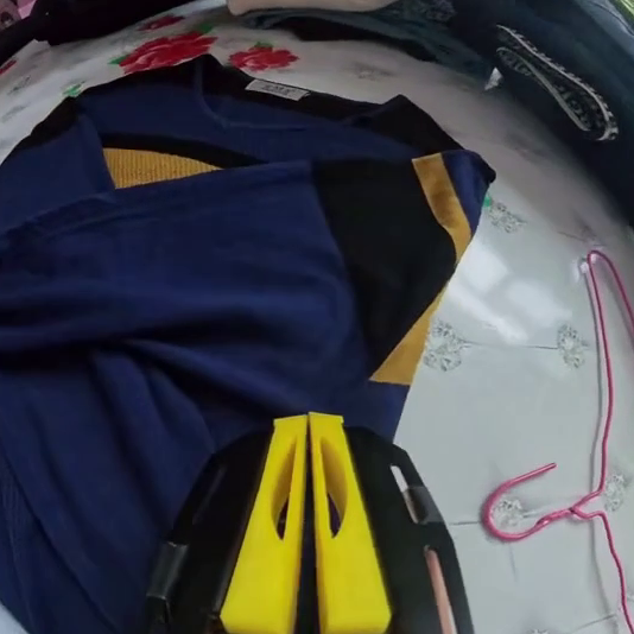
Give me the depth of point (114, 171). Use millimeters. 274 mm.
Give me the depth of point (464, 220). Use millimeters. 248 mm.
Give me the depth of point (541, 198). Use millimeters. 300 mm.
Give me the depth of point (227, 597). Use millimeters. 48 mm.
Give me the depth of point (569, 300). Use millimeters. 250 mm.
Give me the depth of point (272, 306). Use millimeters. 200 mm.
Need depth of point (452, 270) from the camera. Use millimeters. That's 235 mm.
